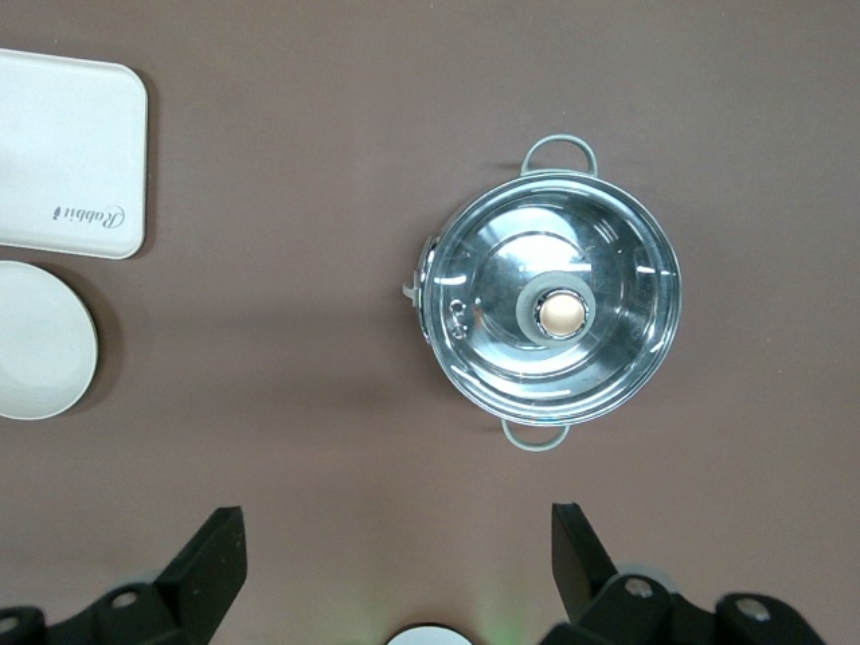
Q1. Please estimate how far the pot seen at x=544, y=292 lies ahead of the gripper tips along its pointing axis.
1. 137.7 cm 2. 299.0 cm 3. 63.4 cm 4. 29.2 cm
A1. 4.

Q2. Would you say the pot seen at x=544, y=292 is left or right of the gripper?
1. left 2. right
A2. 2.

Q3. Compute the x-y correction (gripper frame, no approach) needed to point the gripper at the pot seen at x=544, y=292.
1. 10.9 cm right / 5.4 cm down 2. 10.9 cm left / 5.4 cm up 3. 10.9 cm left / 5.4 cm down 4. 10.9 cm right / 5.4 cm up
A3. 4.

